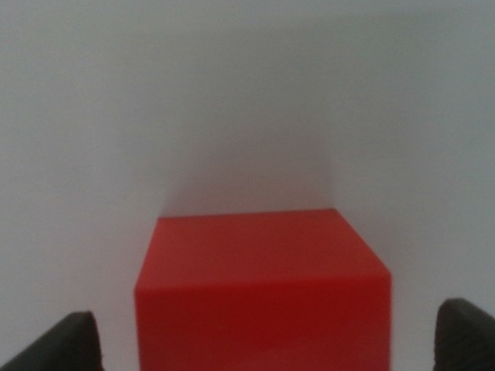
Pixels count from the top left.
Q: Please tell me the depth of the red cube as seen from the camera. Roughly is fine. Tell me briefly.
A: Roughly 10 cm.
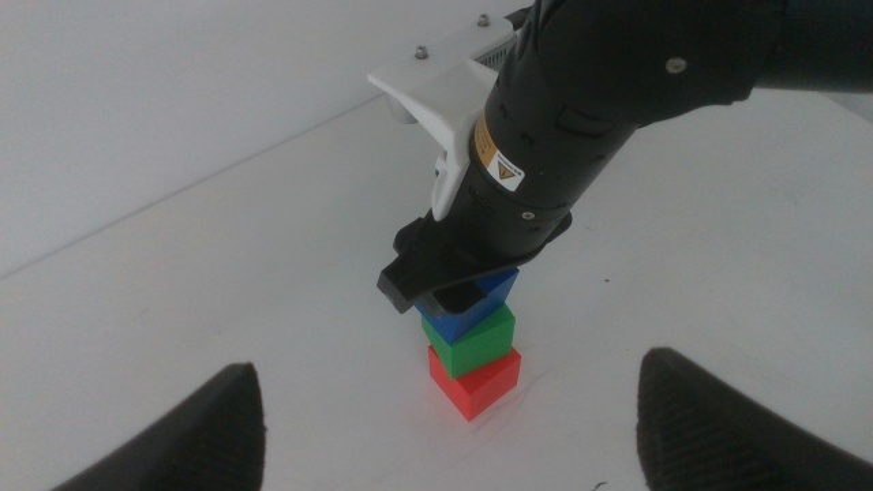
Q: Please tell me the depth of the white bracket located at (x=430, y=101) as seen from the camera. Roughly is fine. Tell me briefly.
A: Roughly 28 cm.
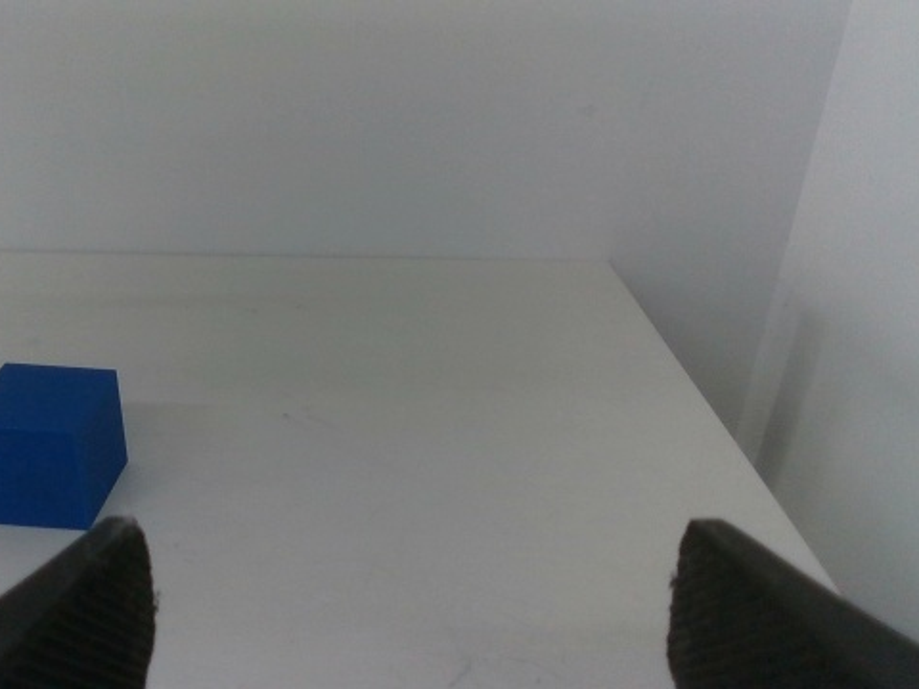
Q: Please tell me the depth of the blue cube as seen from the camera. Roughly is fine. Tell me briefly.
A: Roughly 35 cm.
